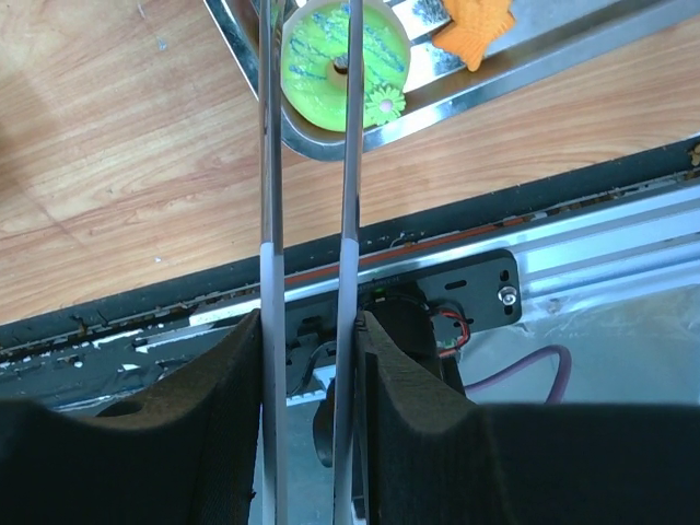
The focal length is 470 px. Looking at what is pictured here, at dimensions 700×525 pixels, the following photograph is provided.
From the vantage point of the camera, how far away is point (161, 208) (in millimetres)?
307

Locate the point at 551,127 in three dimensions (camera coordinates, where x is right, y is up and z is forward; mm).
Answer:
(122, 82, 287)

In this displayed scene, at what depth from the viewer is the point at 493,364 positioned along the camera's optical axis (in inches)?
16.32

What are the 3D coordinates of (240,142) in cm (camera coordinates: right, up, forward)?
(-6.7, 7.3, 28.3)

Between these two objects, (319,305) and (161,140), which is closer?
(161,140)

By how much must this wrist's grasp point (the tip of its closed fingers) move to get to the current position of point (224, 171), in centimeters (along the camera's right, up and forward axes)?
(-6.7, 7.6, 14.5)

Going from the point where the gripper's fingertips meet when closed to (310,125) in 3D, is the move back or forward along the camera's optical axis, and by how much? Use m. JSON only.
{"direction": "forward", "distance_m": 0.121}

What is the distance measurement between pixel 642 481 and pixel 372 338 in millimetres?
85

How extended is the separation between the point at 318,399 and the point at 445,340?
131mm

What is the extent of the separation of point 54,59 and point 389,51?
0.599 feet

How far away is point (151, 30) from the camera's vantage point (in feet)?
0.796

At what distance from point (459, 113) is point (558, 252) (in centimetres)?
14.2

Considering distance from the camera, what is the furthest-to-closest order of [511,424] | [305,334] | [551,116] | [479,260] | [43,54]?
[305,334]
[479,260]
[551,116]
[43,54]
[511,424]

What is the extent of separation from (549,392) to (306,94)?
34.4cm

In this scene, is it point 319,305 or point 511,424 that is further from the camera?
point 319,305

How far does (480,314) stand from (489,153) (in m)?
0.133

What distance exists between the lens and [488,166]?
0.301 m

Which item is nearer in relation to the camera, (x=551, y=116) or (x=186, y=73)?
(x=186, y=73)

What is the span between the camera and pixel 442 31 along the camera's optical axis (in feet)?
0.808

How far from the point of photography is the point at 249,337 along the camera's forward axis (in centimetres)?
11.5

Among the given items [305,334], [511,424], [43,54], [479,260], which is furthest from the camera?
[305,334]

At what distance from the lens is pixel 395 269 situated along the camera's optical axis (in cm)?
34.8

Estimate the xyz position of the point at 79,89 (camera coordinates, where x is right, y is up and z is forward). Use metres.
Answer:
(-0.154, 0.098, 0.258)

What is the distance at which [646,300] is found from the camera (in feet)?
1.232

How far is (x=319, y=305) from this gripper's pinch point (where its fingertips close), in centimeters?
21.0

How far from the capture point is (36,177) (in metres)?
0.289

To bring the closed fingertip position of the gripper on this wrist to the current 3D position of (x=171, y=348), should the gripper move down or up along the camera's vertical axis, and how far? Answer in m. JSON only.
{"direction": "down", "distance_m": 0.053}
